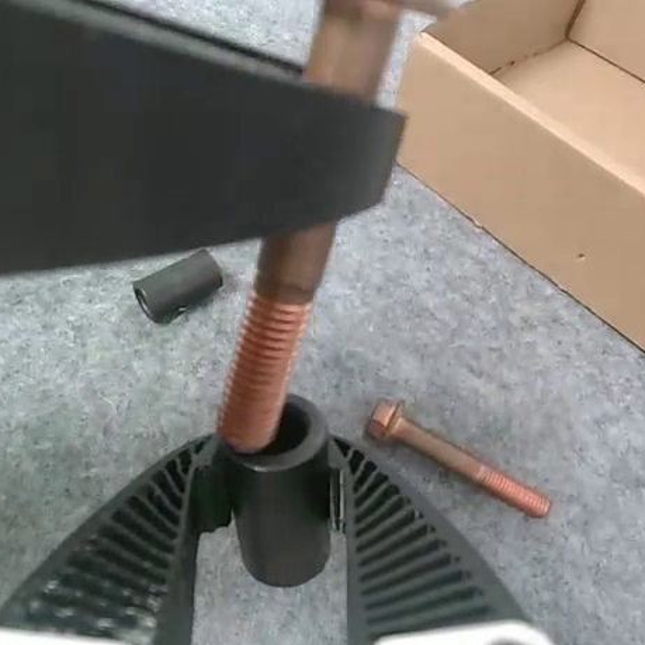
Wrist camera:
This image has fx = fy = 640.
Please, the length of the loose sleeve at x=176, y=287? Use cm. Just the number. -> 3.8
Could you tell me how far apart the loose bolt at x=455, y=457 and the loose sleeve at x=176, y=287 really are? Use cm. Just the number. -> 13.0
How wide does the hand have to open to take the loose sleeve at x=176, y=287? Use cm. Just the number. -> 2.0
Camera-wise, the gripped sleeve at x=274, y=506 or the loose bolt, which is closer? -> gripped sleeve
